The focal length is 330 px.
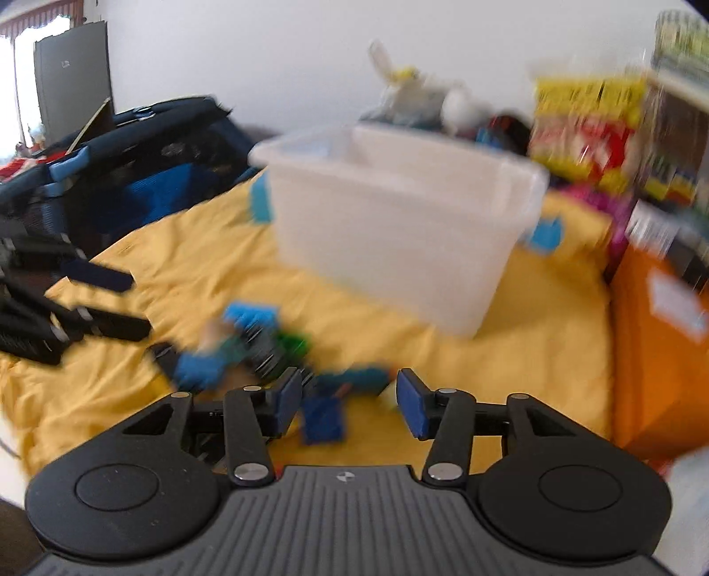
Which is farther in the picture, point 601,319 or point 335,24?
point 335,24

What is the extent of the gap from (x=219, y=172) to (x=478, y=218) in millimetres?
953

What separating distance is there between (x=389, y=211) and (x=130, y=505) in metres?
0.25

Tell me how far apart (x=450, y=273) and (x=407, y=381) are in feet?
0.54

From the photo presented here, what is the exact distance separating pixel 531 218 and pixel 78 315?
283 mm

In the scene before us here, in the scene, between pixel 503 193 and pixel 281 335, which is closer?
pixel 281 335

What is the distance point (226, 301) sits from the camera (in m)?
0.33

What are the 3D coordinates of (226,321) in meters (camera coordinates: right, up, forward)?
(-0.110, -0.020, 0.276)

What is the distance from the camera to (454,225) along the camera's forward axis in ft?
0.76

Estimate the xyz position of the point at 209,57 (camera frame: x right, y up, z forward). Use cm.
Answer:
(-54.8, 92.4, 93.3)

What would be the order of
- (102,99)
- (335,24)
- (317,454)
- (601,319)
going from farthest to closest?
(102,99) > (335,24) > (601,319) > (317,454)

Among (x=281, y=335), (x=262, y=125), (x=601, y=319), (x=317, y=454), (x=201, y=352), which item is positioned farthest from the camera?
(x=262, y=125)

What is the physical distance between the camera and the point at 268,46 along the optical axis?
2.648ft

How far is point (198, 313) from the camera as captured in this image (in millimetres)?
318

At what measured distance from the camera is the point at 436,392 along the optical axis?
4.01 inches

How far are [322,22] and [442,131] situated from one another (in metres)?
0.50

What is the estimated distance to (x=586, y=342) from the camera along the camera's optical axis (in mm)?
286

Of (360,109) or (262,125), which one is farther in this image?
(262,125)

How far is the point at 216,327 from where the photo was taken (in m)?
0.27

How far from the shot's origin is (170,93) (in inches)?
45.85

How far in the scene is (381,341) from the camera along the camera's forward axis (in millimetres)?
300

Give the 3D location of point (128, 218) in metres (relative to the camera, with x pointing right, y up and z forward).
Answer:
(-0.532, 0.189, 0.641)

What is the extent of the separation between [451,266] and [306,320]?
0.15 metres
